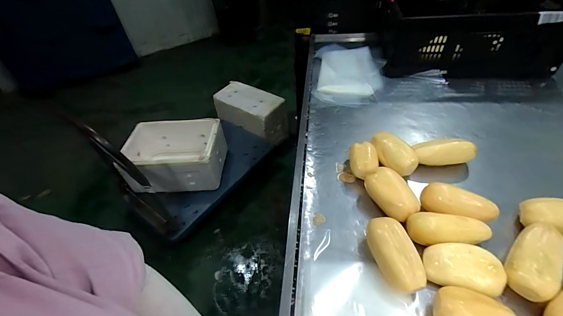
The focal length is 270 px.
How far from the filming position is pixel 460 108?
910 millimetres

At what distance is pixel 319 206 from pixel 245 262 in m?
0.87

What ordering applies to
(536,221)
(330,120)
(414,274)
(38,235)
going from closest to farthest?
1. (38,235)
2. (414,274)
3. (536,221)
4. (330,120)

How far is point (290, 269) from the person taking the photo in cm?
54.2

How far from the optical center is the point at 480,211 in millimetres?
561

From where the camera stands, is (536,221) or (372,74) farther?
(372,74)

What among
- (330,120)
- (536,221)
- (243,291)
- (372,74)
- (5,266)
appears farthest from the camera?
(243,291)

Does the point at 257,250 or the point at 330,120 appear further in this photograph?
the point at 257,250

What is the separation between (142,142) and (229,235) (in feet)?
2.41

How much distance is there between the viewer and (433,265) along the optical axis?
20.34 inches

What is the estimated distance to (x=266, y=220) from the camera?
4.994 feet

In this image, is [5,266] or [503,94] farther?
[503,94]

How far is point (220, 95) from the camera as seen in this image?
190.7cm

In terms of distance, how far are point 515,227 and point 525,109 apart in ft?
1.69

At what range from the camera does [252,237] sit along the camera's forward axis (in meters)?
1.48

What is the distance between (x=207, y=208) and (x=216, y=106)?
0.80 metres

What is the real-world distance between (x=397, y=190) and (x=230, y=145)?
1.31 metres

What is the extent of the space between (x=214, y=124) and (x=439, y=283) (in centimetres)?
130.1

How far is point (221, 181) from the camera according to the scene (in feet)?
5.22

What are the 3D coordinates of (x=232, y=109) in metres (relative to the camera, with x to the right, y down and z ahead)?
(-0.332, -0.332, 1.822)

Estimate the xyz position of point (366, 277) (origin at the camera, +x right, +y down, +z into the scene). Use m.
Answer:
(0.165, 0.234, 0.524)

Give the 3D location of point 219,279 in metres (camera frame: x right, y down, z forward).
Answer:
(-0.308, 0.600, 1.324)

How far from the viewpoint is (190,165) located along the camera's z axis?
1.37 m
